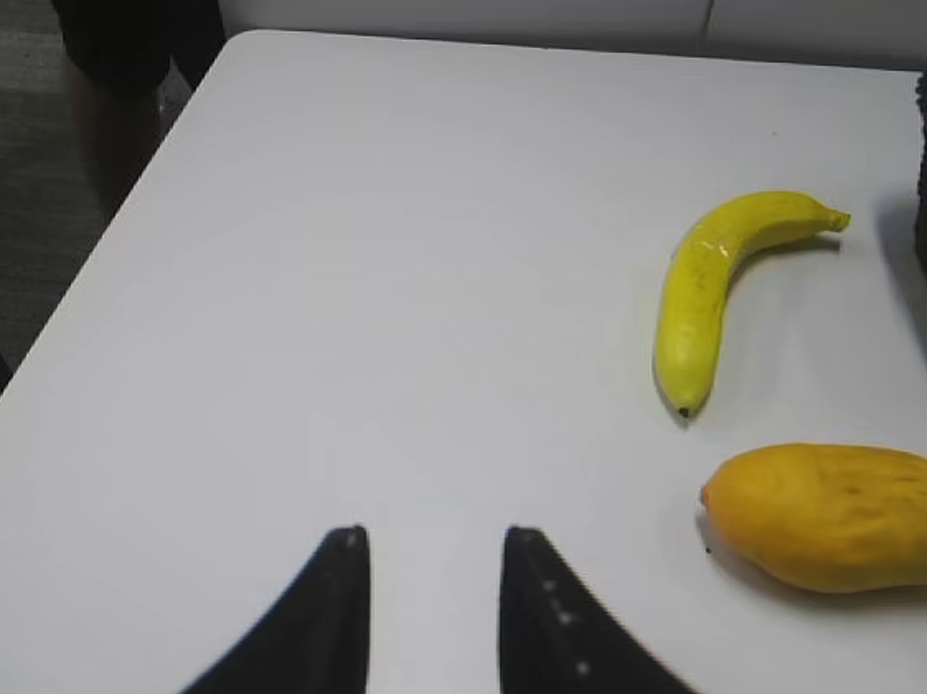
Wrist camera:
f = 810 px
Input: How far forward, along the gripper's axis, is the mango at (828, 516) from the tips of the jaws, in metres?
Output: about 0.162m
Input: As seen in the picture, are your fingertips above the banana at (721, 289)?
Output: no
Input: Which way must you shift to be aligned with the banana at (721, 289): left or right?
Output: right
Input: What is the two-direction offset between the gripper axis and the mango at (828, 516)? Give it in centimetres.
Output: 14.8cm to the right and 8.2cm down
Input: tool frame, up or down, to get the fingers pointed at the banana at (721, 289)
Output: down
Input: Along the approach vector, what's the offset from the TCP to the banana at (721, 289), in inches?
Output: about 11.5in
